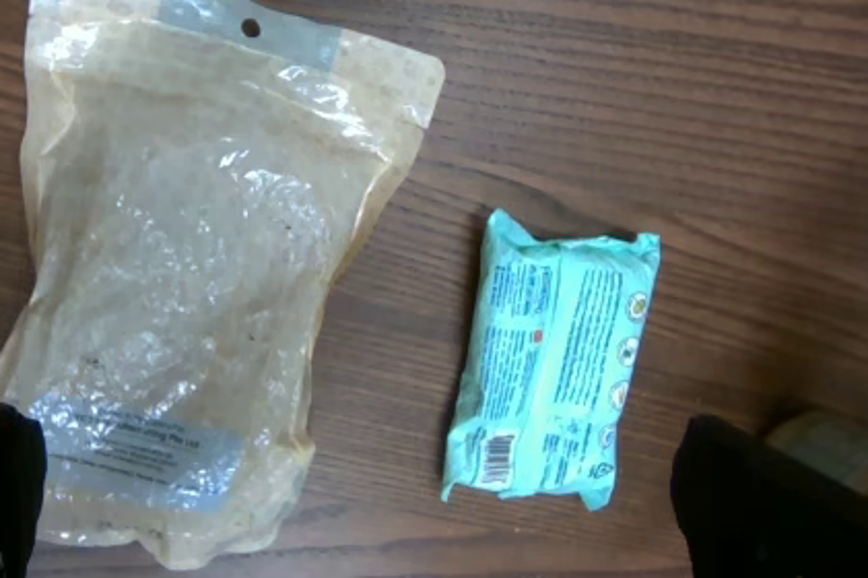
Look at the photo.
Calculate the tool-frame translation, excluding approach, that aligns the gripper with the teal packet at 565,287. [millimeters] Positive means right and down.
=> 89, 78
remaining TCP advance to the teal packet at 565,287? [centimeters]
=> 16.2
